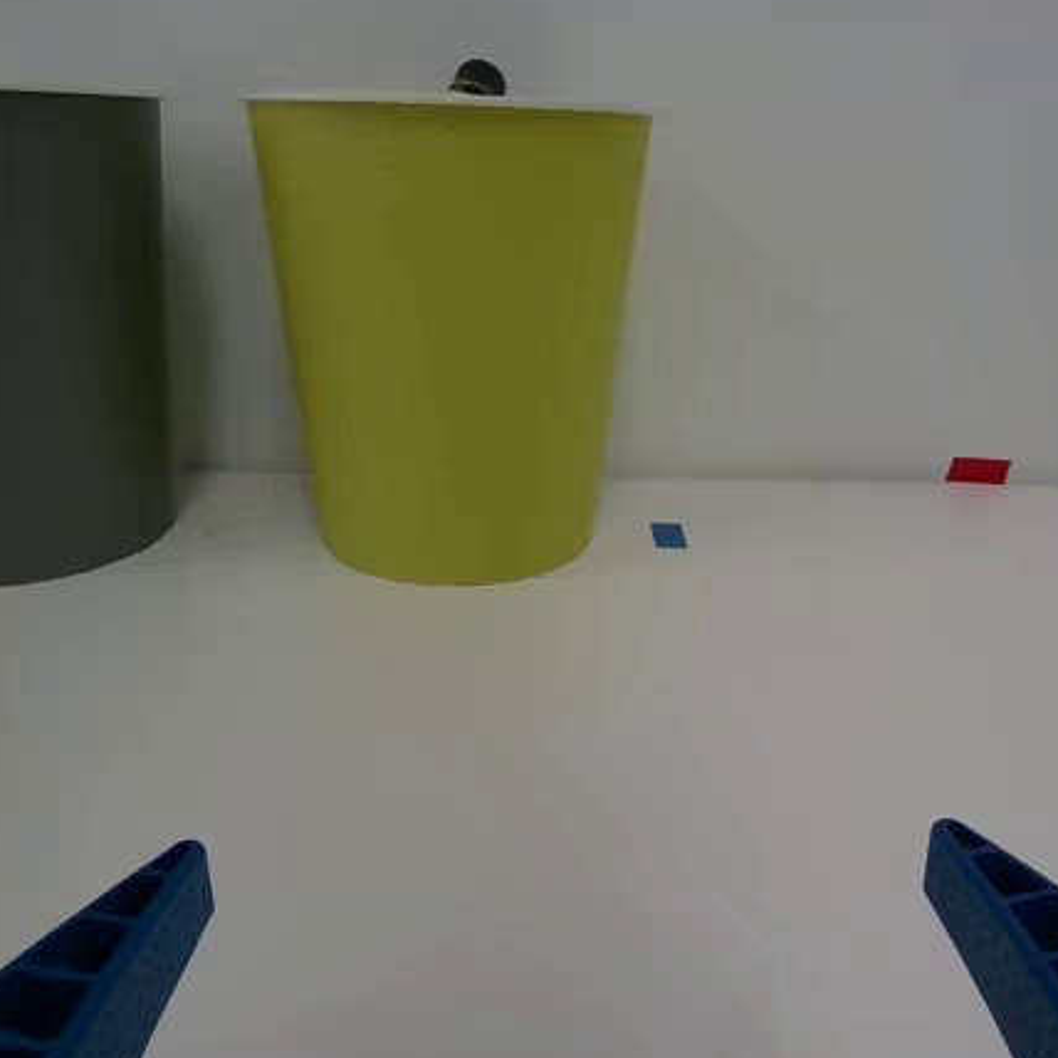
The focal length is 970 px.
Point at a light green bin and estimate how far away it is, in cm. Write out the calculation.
Position in the image: (448, 342)
Edges: (446, 91), (501, 583)
Size in the image = sqrt((501 - 446)**2 + (583 - 91)**2) = 495 px
Physical size ~ 23.4 cm
Depth = focal length * physical size / size in the image = 970 * 23.4 / 495 = 45.9 cm
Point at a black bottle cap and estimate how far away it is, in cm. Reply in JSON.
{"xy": [480, 77], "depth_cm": 53.7}
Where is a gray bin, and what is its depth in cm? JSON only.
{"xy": [65, 342], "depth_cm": 45.3}
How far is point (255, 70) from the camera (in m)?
0.551
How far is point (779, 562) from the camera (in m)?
0.553
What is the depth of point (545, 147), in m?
0.410
